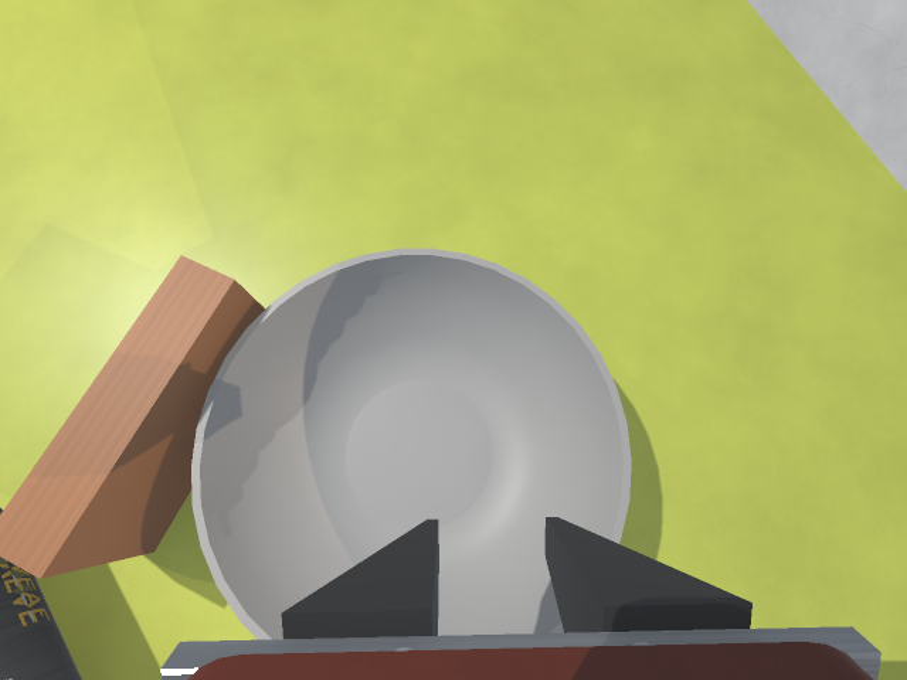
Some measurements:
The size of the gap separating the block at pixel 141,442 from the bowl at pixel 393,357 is 5 millimetres.
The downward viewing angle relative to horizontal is 73 degrees.
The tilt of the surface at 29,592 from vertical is 15 degrees.
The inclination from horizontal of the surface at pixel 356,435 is 0 degrees.
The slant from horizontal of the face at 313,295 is 67 degrees.
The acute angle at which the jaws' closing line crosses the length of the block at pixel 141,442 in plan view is 64 degrees.
